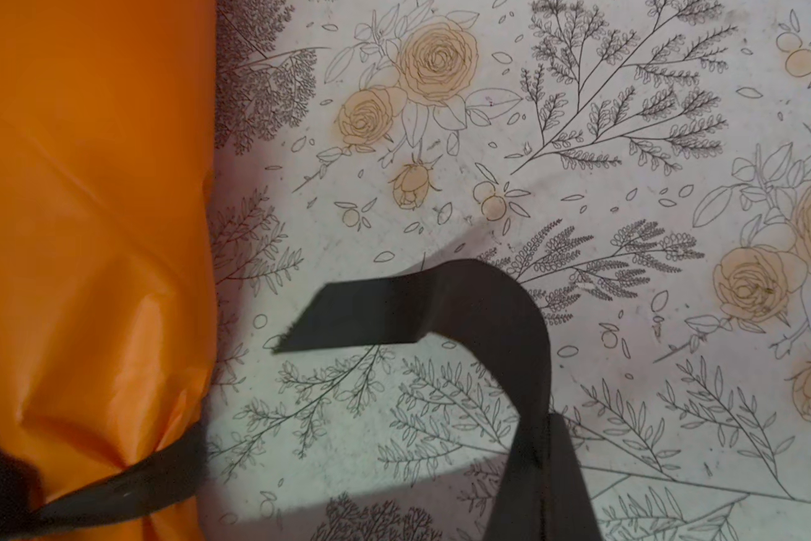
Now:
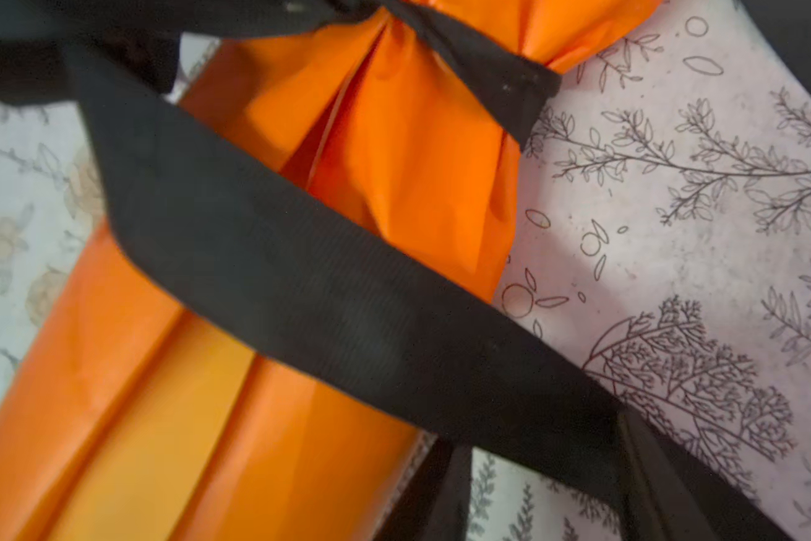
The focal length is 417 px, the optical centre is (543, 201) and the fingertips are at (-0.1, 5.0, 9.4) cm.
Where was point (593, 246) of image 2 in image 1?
[269, 508]
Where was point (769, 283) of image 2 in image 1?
[376, 444]
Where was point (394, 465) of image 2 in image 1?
out of view
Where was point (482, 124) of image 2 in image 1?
[121, 528]
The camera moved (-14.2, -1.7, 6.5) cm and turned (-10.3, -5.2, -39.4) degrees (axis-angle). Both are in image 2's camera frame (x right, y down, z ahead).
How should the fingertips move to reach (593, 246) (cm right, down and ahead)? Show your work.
In image 1: (269, 508)
Lens distortion: small
Corrected for the turn = (269, 508) rotated by (10.3, 5.2, 39.4) degrees = (242, 202)
Shift in x = 242 − 593 = -351 px
Pixels from centre = 242 − 543 = -301 px
Depth = (focal length × move right − pixels from centre × move ahead) ÷ shift = (417 × (-14.2) − (-301) × 6.5) ÷ (-351) = (-5921.4 − (-1956.5)) ÷ (-351) = -3964.9 ÷ (-351) = 11.3 cm
Right of the camera = (x − centre x) × depth ÷ focal length = (593 − 543) × 11.3 ÷ 417 = 1.4 cm
Down from the camera = (y − centre y) × depth ÷ focal length = (246 − 201) × 11.3 ÷ 417 = 1.2 cm
Offset = (right, down, depth) − fingertips = (1.4, 1.2, 11.3) − (-0.1, 5.0, 9.4) = (1.5, -3.8, 1.9) cm
Is that point where the fingertips would close? no
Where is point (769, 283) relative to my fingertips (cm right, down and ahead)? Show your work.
In image 1: (376, 444)
Lens distortion: small
Corrected for the turn = (376, 444) rotated by (10.3, 5.2, 39.4) degrees = (343, 220)
Shift in x = 343 − 769 = -426 px
Pixels from centre = 343 − 543 = -200 px
Depth = (focal length × move right − pixels from centre × move ahead) ÷ shift = (417 × (-14.2) − (-200) × 6.5) ÷ (-426) = (-5921.4 − (-1300)) ÷ (-426) = -4621.4 ÷ (-426) = 10.8 cm
Right of the camera = (x − centre x) × depth ÷ focal length = (769 − 543) × 10.8 ÷ 417 = 5.9 cm
Down from the camera = (y − centre y) × depth ÷ focal length = (283 − 201) × 10.8 ÷ 417 = 2.1 cm
Offset = (right, down, depth) − fingertips = (5.9, 2.1, 10.8) − (-0.1, 5.0, 9.4) = (6.0, -2.9, 1.4) cm
Is that point where the fingertips would close? no
